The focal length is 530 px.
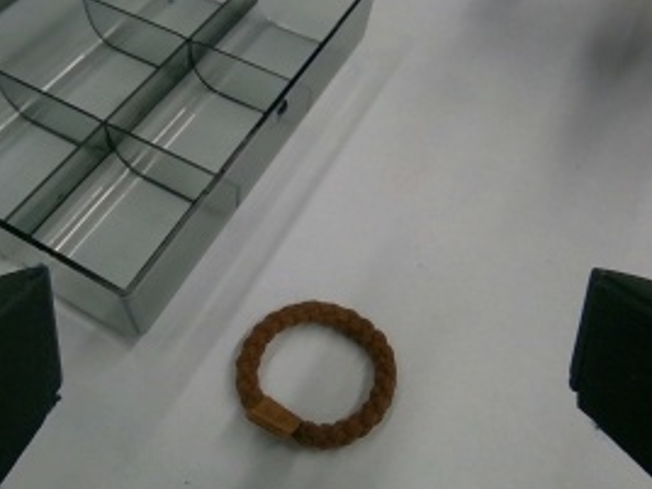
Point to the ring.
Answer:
(315, 373)

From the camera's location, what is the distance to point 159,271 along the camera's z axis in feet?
0.52

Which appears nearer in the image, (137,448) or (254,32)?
(137,448)

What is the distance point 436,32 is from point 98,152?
0.19 m

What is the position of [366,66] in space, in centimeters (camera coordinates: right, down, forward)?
(1.9, -9.0, 27.2)

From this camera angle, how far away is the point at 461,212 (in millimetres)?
231

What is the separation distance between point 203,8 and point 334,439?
231 mm

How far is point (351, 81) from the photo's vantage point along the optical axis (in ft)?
0.87

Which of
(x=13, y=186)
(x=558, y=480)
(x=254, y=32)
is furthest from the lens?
(x=254, y=32)

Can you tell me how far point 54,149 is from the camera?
0.715 feet

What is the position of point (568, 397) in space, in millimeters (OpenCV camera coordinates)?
(85, 54, 195)

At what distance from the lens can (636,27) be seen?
315 mm

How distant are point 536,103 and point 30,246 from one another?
0.782 ft

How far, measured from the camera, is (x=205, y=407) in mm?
174

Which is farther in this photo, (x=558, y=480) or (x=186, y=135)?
(x=186, y=135)

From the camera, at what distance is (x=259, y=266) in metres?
0.20

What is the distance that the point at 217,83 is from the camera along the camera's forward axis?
242 millimetres

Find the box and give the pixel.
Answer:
(117, 115)

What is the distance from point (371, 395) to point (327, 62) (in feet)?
0.46
